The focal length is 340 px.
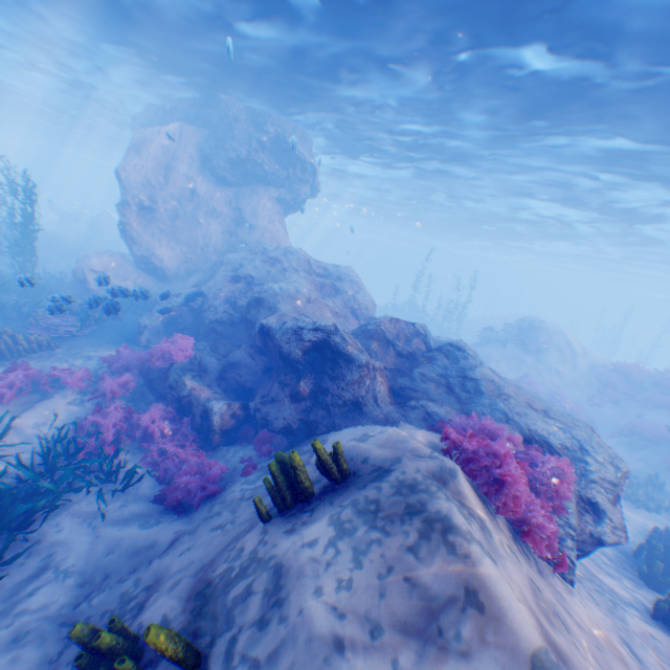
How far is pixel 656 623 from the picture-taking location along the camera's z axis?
20.0 feet

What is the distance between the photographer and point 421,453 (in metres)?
4.48

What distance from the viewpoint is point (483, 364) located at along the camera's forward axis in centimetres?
920

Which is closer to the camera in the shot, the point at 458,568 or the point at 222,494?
the point at 458,568

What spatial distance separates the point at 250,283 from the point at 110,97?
20684 millimetres

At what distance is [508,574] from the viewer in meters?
3.02

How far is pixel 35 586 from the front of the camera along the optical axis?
4.93m

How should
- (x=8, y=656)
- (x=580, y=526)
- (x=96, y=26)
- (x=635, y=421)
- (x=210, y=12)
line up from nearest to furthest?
(x=8, y=656) < (x=580, y=526) < (x=210, y=12) < (x=96, y=26) < (x=635, y=421)

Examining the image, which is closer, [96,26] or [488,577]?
[488,577]

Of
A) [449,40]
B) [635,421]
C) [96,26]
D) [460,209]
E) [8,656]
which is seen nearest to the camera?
[8,656]

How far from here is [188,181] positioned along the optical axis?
1827cm

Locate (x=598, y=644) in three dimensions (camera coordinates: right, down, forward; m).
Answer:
(3.24, 3.80, 4.12)

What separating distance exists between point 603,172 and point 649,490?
587 inches

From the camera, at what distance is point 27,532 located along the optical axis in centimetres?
564

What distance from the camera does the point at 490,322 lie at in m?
38.7

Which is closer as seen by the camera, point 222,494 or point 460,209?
point 222,494

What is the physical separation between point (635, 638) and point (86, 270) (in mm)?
20971

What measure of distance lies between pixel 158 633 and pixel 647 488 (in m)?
17.8

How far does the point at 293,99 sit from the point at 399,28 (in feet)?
26.5

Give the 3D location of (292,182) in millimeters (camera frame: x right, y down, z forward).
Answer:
(-2604, -9357, 20578)

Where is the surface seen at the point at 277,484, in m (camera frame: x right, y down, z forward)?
(-0.69, 1.81, 4.07)

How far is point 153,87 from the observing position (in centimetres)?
1956

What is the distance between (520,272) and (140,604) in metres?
89.5
